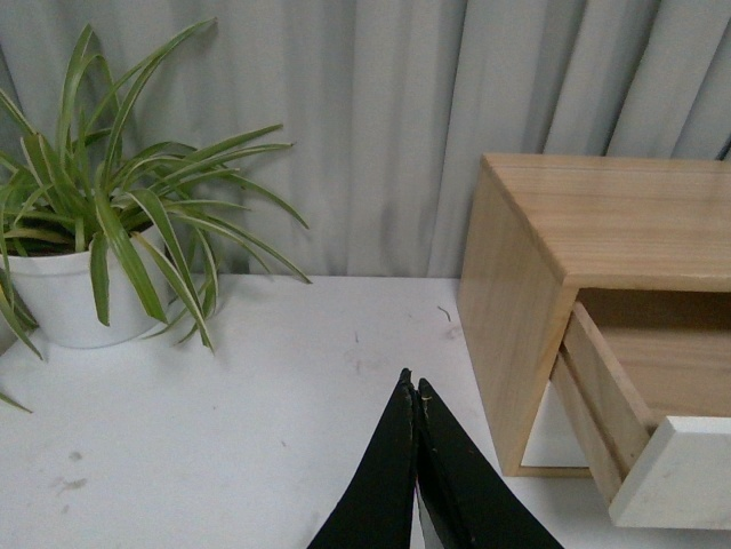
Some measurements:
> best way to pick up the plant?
Grip the pot, not the leaves
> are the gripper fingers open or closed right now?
The gripper fingers look closed, with their tips together.
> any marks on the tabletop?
Yes, there are a few faint smudges and stains on the white surface.
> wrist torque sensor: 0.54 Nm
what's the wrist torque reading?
0.54 Nm
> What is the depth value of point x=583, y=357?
Approx. 11.3 inches
